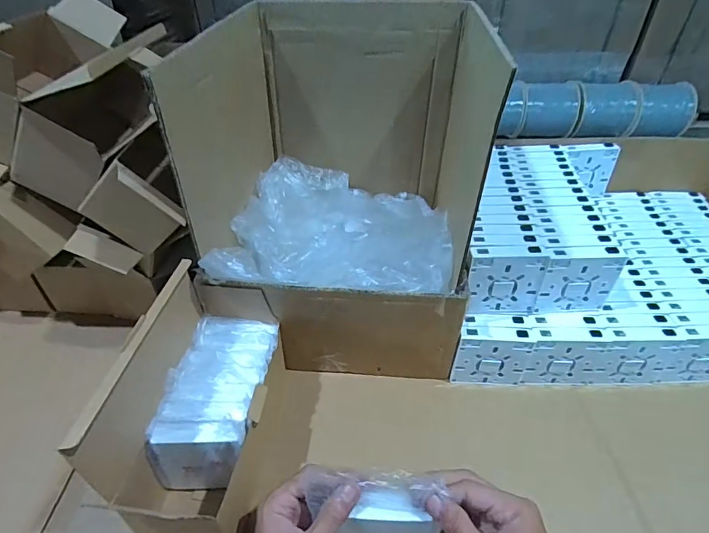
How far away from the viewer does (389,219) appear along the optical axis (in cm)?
60.6

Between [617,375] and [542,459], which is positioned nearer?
[542,459]

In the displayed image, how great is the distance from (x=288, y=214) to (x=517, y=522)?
0.44 m

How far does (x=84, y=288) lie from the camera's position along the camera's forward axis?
587 mm

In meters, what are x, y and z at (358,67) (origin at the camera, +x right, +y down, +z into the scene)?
(0.005, -0.284, 0.609)

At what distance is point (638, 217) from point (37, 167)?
0.86 metres

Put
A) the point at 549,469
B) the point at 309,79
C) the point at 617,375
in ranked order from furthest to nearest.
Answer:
the point at 309,79 > the point at 617,375 > the point at 549,469

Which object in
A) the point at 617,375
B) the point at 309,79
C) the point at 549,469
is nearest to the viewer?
the point at 549,469

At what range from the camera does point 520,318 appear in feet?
1.73

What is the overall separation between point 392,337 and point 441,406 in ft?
0.36

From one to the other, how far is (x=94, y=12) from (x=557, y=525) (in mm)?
872

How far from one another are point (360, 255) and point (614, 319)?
1.046 feet

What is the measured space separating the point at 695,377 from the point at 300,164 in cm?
61.6

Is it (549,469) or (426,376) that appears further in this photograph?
(426,376)

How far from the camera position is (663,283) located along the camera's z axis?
58.0cm

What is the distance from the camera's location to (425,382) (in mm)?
555

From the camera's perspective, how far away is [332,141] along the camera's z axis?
0.67m

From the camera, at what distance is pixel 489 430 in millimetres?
515

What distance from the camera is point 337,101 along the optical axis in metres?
0.64

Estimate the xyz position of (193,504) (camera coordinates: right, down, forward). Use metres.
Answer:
(-0.166, 0.244, 0.436)

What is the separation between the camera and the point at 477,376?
21.50 inches

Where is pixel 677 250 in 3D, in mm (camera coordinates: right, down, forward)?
(468, -23, 632)

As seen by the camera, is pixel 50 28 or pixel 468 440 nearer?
pixel 468 440
